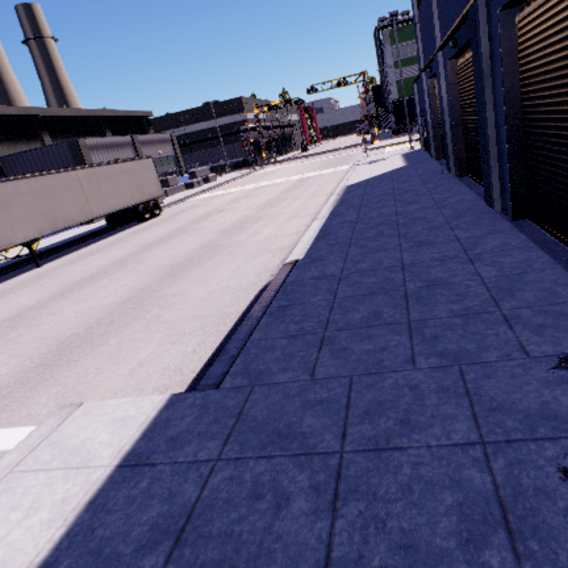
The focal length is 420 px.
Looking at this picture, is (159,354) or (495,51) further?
(495,51)

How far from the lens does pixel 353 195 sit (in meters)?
18.0

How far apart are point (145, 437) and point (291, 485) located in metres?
2.05

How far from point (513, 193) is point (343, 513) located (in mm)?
8712

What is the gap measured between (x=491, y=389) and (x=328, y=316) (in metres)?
3.06

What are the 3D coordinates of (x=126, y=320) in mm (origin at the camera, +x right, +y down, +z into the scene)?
(-3511, 798, 9981)

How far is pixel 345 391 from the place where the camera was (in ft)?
15.7

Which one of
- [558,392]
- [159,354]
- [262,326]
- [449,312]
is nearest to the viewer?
[558,392]

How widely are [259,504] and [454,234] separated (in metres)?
7.61

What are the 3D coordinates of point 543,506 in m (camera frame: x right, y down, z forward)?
(1.85, 1.57, 2.86)

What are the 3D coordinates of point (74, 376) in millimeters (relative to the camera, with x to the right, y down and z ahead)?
(-3584, 1586, 7731)

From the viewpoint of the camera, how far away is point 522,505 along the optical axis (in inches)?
115

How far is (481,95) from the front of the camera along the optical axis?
9772mm

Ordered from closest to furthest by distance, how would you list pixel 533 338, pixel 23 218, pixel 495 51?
pixel 533 338 → pixel 495 51 → pixel 23 218

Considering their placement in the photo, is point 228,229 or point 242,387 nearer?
point 242,387

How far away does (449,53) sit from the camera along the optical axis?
47.9 ft

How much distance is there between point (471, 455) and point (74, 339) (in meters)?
8.60

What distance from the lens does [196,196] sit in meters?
39.2

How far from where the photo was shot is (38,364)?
342 inches

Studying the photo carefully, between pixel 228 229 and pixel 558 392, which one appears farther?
pixel 228 229

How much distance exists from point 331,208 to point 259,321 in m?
9.76

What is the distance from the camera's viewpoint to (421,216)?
11.6 m

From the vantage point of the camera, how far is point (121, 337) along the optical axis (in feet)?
29.6
